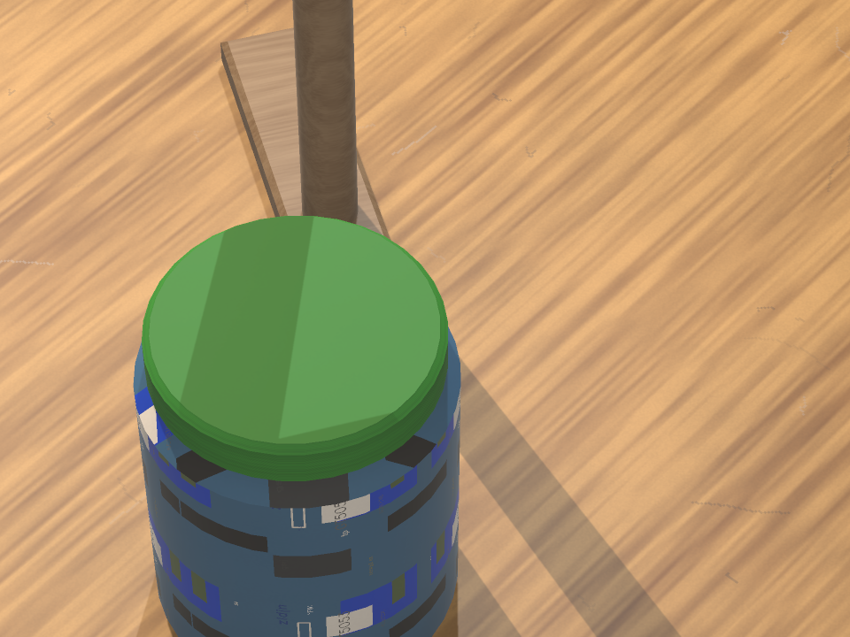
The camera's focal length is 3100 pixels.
Depth check: is the jar located at column 300, row 435 in front of the surface at column 771, row 323 from the camera's point of view? yes
Tell me the distance from the camera to the surface at column 264, row 579. In centimetres, please. 80.5
Tell me the distance from the camera to the surface at column 239, row 305. In centimetres, please. 79.4
Please determine how far apart the surface at column 771, row 323 and the jar located at column 300, row 435 are. In centimetres, please. 21.7
Could you estimate how far the surface at column 318, row 76 is from the camera? In centimetres, please. 89.0
